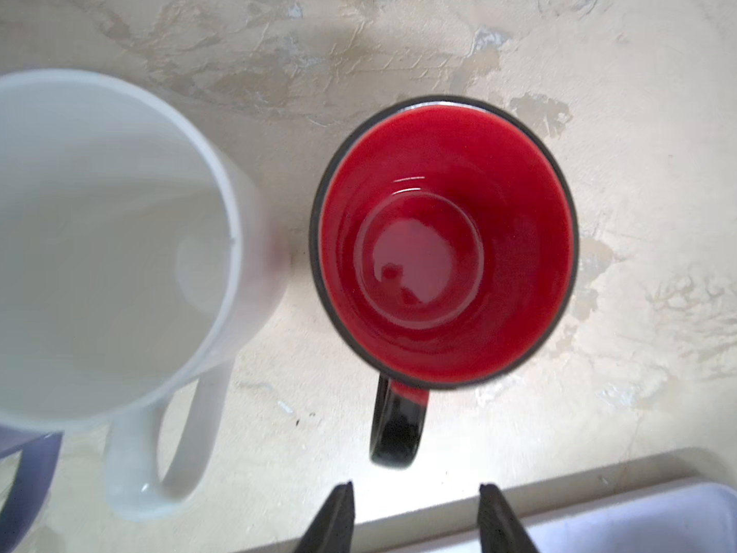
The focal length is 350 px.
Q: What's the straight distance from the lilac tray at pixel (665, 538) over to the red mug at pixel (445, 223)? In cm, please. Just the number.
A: 21.8
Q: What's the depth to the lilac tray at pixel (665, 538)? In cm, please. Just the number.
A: 20.6
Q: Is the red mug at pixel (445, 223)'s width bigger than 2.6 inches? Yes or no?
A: Yes.
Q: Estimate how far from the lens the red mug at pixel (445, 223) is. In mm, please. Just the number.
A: 193
